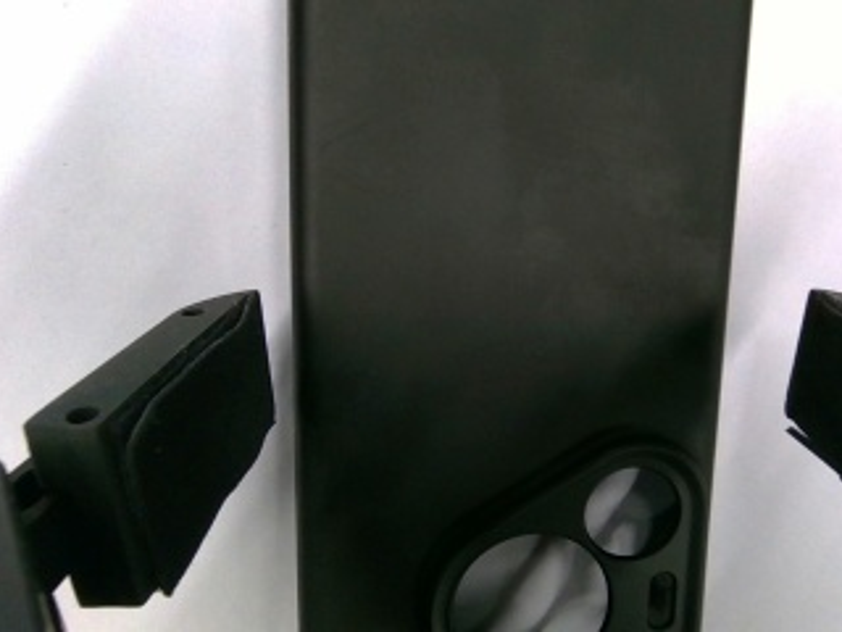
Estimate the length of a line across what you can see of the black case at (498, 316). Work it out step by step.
Physical size ~ 7.6 cm
Edge pixels: (296, 316), (722, 316)
Size in the image = 722 - 296 = 426 px
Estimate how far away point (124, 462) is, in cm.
6.0
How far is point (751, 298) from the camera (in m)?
0.117
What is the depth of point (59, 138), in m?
0.096
